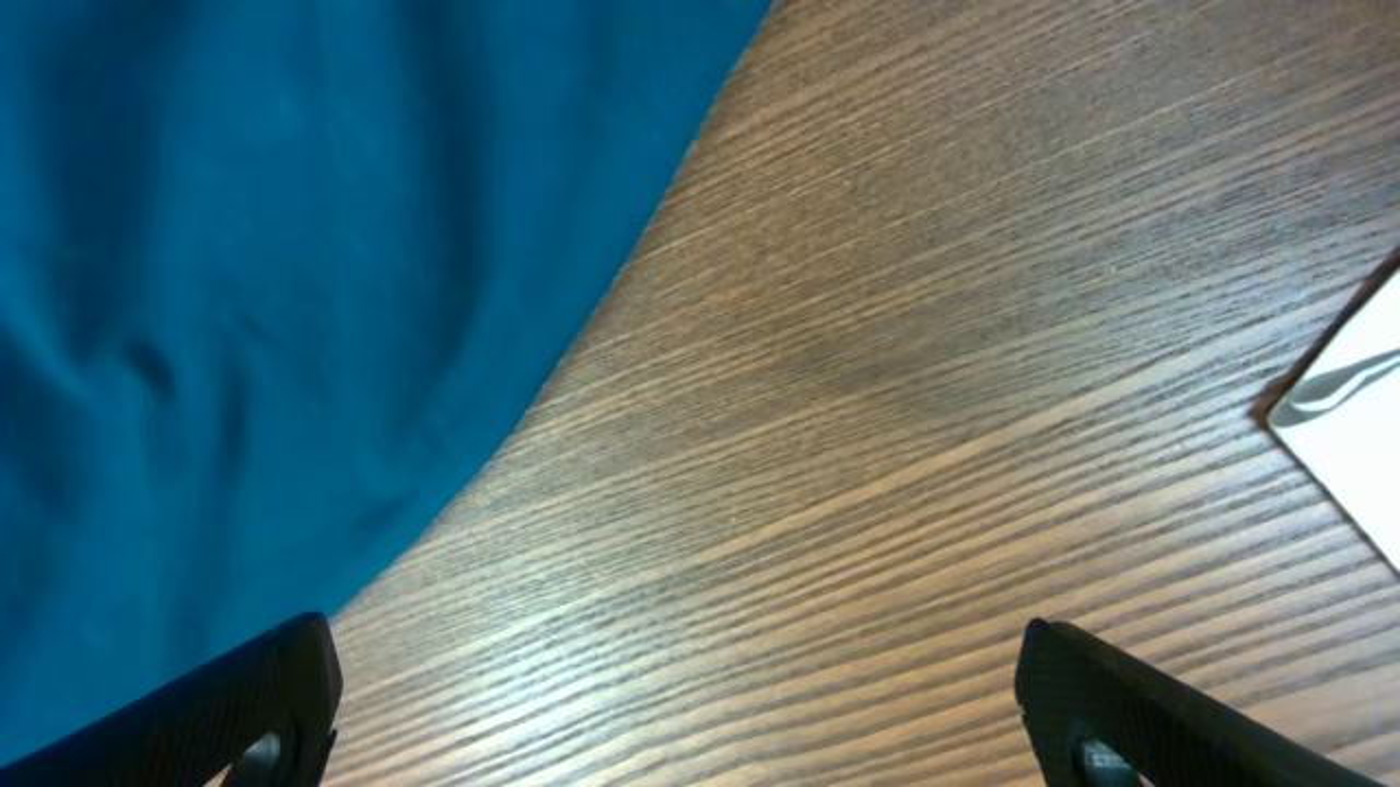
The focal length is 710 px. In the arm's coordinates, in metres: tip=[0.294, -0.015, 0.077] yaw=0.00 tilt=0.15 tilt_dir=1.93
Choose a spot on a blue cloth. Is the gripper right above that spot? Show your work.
Blue cloth: pixel (333, 186)
Spot straight below the gripper: (713, 427)
Offset right in the picture ≈ -0.092 m
Offset up in the picture ≈ 0.060 m
Picture right, in the arm's axes = (cos(yaw), sin(yaw)) = (cos(0.00), sin(0.00)) = (1.000, 0.000)
Picture up, in the arm's axes = (-sin(yaw), cos(yaw)) = (0.000, 1.000)
Move = offset right * picture right + offset up * picture up = -0.092 * (1.000, 0.000) + 0.060 * (0.000, 1.000) = (-0.092, 0.060) m
Goal = tip + move = (0.294, -0.015) + (-0.092, 0.060) = (0.202, 0.045) m
Distance to move = sqrt((-0.092)^2 + 0.060^2) = 0.110 m
Lined up (within 0.02 m)? 0.110 >= 0.02, so no
